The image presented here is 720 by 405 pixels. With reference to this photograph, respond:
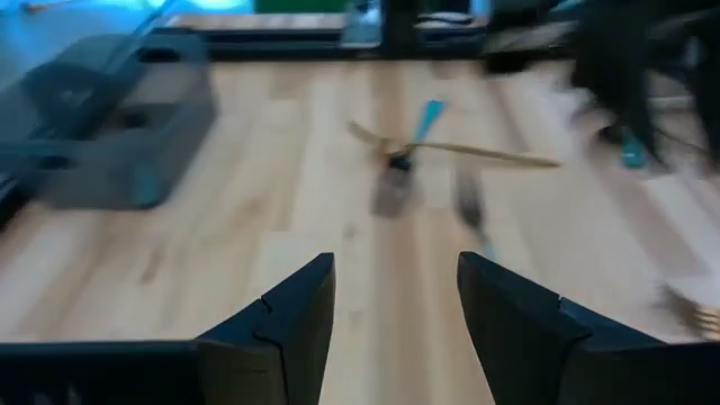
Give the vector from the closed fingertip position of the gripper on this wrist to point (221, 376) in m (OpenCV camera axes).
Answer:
(-0.026, -0.001, -0.070)

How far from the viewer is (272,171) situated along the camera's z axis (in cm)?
35.9

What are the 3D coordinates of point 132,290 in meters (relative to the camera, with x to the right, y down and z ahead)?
(-0.172, 0.063, 0.268)

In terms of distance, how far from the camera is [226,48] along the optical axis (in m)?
0.521

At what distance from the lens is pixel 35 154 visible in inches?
10.95

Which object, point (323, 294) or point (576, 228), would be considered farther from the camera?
point (576, 228)

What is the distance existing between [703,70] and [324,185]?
0.877 ft

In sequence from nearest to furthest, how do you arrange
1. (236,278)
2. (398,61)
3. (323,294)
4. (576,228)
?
(323,294) → (236,278) → (576,228) → (398,61)

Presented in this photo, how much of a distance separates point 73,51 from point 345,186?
0.353 m

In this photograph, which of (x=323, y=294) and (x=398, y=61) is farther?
(x=398, y=61)

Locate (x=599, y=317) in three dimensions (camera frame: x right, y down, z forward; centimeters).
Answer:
(4.3, 2.0, 6.6)

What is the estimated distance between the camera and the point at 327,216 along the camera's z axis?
317mm

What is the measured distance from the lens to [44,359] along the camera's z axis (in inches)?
1.38

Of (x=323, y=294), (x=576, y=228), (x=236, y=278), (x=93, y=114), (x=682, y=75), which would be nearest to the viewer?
(x=323, y=294)

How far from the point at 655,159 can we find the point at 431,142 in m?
0.235

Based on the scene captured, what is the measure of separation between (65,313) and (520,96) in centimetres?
50.0

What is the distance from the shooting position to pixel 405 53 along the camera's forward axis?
520mm

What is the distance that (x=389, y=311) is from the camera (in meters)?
0.256

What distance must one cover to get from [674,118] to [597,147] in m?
0.126

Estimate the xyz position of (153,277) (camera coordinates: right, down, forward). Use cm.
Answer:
(-16.0, 5.4, 27.6)

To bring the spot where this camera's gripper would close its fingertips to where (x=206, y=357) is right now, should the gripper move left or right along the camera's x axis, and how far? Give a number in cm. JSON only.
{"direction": "left", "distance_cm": 2.6}

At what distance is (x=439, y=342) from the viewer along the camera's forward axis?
24.0cm

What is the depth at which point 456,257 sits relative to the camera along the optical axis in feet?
0.939

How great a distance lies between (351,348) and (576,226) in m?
0.214

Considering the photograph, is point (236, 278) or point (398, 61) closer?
point (236, 278)

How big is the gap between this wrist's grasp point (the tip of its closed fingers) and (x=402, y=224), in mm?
202

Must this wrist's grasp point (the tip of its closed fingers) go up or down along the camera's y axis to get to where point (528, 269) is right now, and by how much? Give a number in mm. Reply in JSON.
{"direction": "down", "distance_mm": 29}
